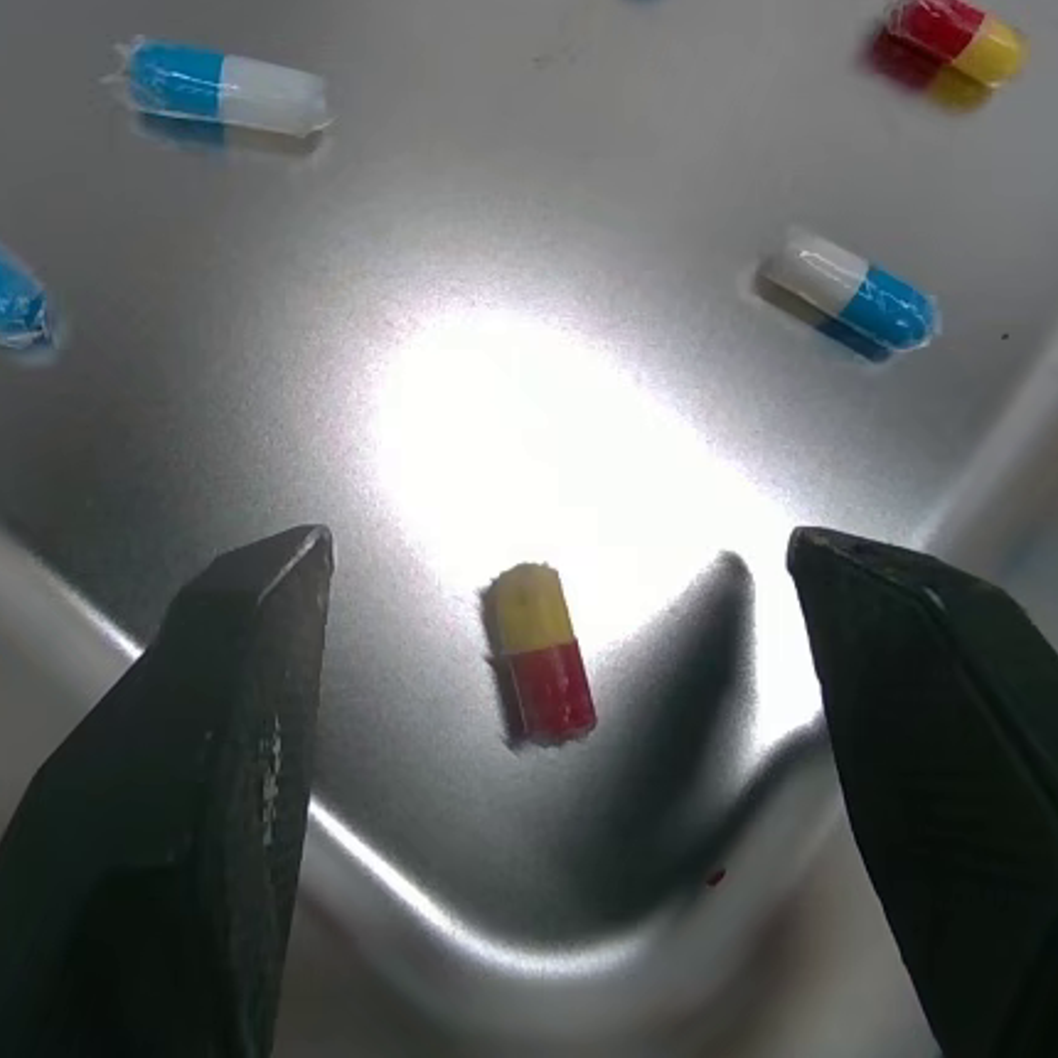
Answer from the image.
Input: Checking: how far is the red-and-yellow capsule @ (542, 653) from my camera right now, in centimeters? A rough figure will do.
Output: 10 centimeters
